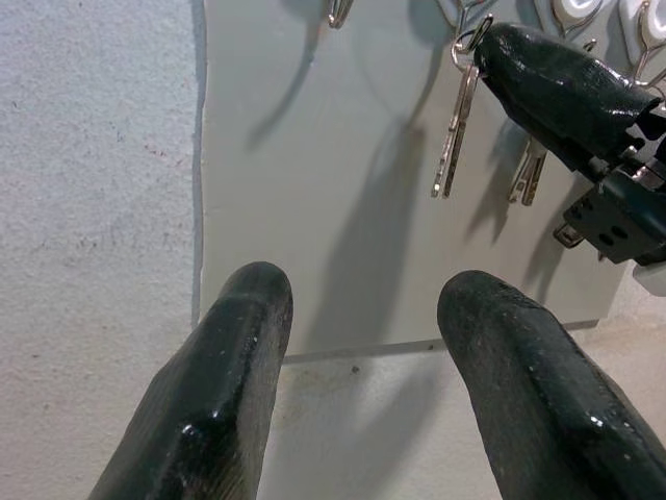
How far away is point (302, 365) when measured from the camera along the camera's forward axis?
0.236 meters

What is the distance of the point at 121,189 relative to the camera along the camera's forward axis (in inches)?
6.74

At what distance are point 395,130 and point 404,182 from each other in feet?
0.088

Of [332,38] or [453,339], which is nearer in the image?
[453,339]

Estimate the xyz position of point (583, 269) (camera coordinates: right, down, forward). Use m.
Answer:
(0.169, 0.014, 0.289)

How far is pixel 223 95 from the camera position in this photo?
17.1cm

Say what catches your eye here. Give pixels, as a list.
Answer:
- held key (455, 129)

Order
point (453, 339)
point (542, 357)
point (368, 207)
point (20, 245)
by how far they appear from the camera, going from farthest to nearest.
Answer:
1. point (368, 207)
2. point (20, 245)
3. point (453, 339)
4. point (542, 357)

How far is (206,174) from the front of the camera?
0.180m

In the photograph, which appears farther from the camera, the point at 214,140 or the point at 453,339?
the point at 214,140

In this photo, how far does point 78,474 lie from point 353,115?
0.725 feet

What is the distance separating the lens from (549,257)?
0.896 feet

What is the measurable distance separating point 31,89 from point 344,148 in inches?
4.79

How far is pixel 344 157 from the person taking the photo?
19.9cm

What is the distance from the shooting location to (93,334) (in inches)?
7.40

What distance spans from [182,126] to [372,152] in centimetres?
8.5

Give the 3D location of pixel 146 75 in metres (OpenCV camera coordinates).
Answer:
(-0.072, -0.066, 0.160)

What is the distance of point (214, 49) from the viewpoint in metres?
0.164
